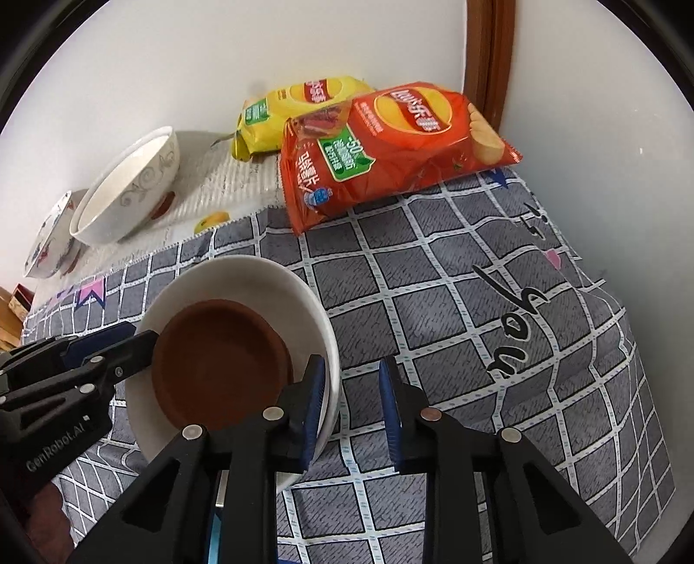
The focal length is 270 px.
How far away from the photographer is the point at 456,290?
0.533 ft

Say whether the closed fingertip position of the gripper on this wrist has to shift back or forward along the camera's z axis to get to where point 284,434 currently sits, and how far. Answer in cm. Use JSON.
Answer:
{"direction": "back", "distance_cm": 6.0}

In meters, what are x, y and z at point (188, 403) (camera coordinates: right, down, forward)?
(-0.081, 0.053, 0.107)

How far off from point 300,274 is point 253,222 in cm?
7.2

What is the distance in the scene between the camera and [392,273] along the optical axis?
17.4 centimetres

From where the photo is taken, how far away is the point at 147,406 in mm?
104

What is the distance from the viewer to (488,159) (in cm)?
17.8

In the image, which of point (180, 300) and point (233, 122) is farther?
point (233, 122)

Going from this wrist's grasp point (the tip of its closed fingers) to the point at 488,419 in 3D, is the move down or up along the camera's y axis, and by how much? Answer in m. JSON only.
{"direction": "down", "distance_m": 0.034}

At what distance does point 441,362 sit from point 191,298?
0.481 ft

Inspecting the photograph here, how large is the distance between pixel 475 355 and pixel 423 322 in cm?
3.7

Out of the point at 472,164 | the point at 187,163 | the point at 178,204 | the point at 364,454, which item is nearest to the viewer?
the point at 364,454

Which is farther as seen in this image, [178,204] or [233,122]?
[233,122]

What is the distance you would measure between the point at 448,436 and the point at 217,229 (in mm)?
226

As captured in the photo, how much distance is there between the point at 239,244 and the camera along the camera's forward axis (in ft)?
0.659

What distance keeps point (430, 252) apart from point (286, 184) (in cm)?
12.0

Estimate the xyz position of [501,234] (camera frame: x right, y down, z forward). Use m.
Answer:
(0.114, -0.047, 0.178)

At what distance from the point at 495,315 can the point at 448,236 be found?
70mm

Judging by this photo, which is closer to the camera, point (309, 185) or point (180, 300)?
point (180, 300)

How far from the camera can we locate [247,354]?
0.122 meters

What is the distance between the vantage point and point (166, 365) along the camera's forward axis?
0.107 m

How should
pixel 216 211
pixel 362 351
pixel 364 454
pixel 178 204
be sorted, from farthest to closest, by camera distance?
pixel 178 204 > pixel 216 211 > pixel 362 351 > pixel 364 454

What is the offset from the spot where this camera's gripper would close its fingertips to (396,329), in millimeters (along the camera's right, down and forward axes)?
(25, -17, 27)

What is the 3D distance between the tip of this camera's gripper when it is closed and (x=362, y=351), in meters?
0.025

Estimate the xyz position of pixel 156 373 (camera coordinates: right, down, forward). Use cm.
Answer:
(-9.8, 3.9, 10.4)

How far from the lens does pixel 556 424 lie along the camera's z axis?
11.4 centimetres

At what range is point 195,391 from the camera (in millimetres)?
112
